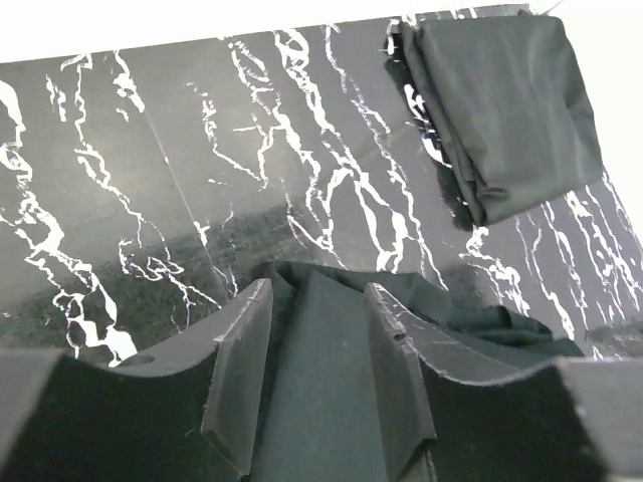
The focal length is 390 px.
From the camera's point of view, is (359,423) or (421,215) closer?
(359,423)

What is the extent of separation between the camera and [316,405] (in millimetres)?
234

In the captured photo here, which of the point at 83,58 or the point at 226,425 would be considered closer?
the point at 226,425

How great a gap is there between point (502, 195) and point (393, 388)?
30.0 cm

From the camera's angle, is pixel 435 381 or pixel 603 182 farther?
pixel 603 182

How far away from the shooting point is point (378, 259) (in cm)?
31.0

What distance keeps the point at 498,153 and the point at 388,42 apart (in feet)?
0.481

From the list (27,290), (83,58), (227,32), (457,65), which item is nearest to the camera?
(27,290)

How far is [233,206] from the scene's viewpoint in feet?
0.869

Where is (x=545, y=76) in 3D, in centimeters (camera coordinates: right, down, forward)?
(24.8, -18.7, 43.2)

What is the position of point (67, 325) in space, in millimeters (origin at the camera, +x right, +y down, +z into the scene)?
(-137, 44, 209)

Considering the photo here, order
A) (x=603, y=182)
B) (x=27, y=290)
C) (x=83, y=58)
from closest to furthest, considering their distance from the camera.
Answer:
(x=27, y=290) < (x=83, y=58) < (x=603, y=182)

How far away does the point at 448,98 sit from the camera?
36.0 cm

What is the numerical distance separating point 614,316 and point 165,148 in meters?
0.494

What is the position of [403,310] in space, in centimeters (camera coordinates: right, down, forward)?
(2.4, 2.0, 11.7)

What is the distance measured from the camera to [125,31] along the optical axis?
0.249 metres

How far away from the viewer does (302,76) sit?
313mm

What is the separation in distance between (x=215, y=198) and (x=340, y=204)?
0.095 metres

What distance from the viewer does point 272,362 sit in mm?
240

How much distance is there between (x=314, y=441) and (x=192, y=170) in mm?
186

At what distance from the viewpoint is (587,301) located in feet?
1.389

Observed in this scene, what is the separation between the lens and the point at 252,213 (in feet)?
0.885

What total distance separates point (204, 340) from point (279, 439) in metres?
0.163
